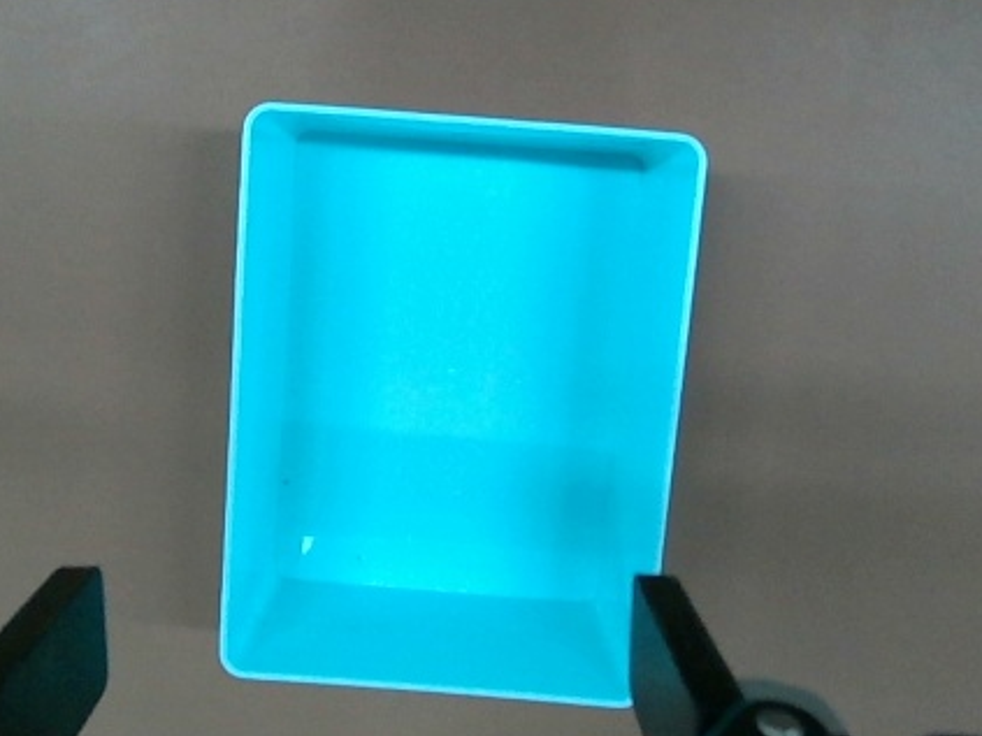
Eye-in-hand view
the turquoise bin located at (463,298) from gripper fingertips: 16 inches
